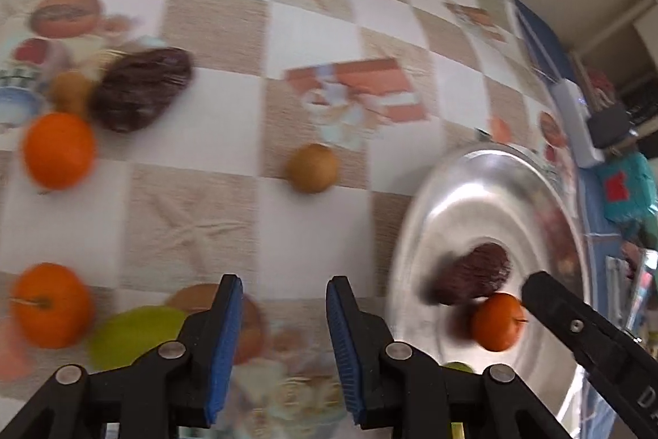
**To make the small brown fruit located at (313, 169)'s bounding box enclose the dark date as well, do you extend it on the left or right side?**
Left

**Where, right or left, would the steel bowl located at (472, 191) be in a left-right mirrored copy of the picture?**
Left

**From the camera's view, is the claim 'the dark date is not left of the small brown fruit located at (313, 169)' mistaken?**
Yes

